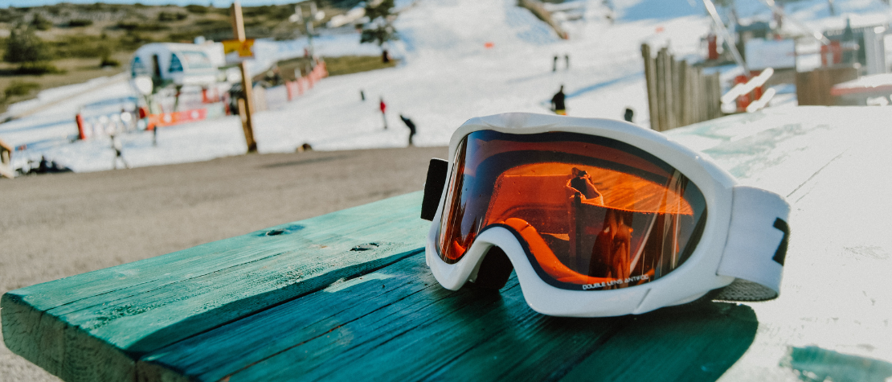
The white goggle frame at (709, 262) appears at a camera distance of 37.5 centimetres.
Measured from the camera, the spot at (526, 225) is 42.3 centimetres away.
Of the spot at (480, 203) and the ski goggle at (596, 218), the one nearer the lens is the ski goggle at (596, 218).
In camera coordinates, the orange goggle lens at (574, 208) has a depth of 40.2 centimetres.
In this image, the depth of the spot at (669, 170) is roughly 38.1 centimetres.
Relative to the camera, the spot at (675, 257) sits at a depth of 38.2 centimetres.
